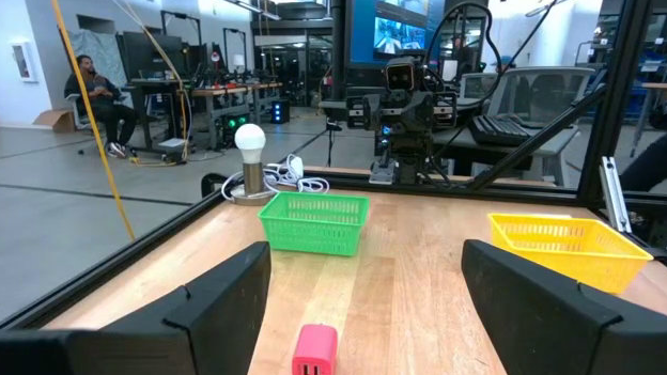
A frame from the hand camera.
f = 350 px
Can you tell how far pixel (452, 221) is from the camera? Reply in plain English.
The camera is separated from pixel (452, 221) by 0.62 meters.

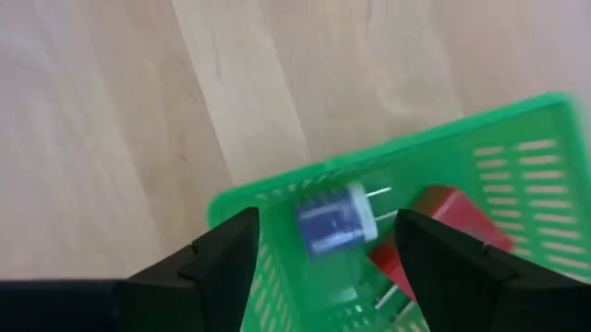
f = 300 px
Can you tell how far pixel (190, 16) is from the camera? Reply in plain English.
The camera is separated from pixel (190, 16) by 0.17 meters.

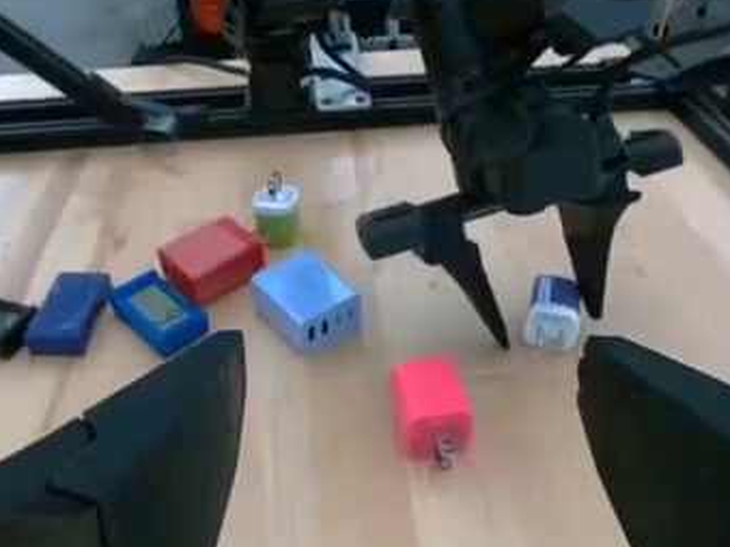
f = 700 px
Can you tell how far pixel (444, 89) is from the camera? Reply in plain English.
The camera is separated from pixel (444, 89) by 0.35 meters.

